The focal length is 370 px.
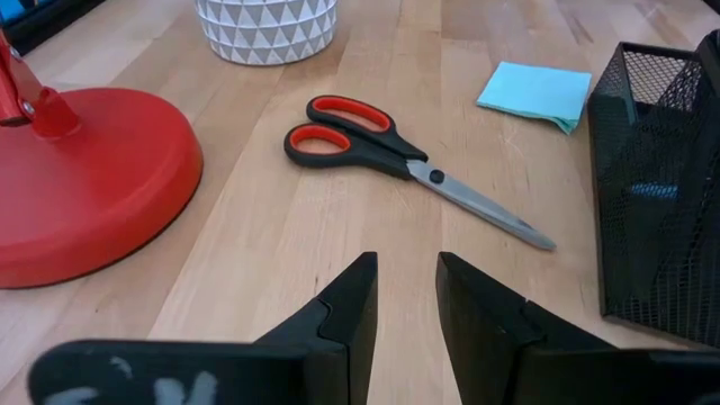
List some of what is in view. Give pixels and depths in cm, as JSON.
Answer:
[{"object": "red-handled scissors", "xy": [406, 169], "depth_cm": 23.9}]

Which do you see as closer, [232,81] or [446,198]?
[446,198]

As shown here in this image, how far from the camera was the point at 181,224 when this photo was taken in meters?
0.215

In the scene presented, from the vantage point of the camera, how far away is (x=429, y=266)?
20.2 cm

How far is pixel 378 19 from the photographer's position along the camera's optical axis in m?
0.395

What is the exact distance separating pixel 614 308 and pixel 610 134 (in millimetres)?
122

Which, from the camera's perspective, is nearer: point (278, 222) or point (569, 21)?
point (278, 222)

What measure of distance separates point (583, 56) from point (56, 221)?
435 millimetres

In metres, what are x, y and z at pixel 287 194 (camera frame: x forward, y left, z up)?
(0.233, 0.048, 0.008)

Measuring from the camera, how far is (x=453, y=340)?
88 millimetres

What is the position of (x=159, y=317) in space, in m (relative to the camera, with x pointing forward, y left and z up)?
(0.178, 0.101, -0.055)

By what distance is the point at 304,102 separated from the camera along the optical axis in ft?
0.970

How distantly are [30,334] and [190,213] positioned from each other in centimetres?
9.2

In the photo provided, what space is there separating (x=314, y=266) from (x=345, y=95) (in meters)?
0.163

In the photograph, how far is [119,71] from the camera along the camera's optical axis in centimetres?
31.8

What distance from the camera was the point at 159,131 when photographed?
0.227m

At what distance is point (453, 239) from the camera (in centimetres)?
21.4

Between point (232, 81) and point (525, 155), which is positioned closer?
point (525, 155)
